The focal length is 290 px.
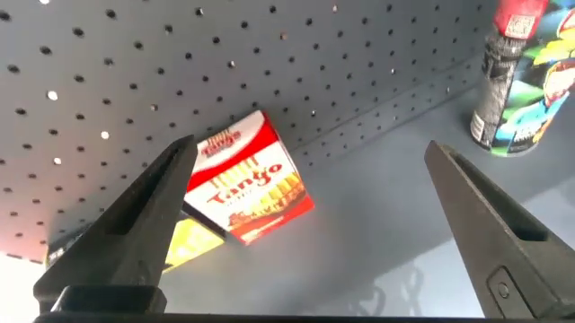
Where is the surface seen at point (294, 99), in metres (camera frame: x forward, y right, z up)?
(0.295, 0.007, 0.066)

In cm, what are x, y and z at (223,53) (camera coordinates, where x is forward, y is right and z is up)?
(23.4, -5.1, 8.9)

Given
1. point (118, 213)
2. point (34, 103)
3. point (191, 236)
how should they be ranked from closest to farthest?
point (118, 213) → point (34, 103) → point (191, 236)

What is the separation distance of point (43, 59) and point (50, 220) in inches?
7.20

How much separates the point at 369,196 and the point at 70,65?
1.009 ft

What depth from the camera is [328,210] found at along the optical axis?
0.35m

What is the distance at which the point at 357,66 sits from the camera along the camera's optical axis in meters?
0.29

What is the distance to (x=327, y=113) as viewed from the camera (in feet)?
1.06

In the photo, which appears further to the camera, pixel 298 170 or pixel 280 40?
pixel 298 170

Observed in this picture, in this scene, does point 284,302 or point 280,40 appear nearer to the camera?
point 280,40

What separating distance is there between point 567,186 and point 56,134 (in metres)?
0.48

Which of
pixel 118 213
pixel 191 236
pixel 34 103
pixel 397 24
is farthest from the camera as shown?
pixel 191 236

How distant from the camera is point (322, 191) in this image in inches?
14.63

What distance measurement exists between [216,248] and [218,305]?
6.9 centimetres

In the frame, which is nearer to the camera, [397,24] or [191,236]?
[397,24]

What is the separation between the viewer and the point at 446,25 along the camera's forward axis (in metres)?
0.29

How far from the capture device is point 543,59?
23.5 centimetres

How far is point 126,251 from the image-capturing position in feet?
0.24

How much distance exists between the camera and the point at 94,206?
305 mm

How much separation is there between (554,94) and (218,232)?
1.237 ft

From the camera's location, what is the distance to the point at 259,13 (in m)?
0.22

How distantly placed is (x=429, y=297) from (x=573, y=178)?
196mm

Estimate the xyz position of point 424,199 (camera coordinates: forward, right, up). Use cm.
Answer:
(32.9, 15.4, -3.9)
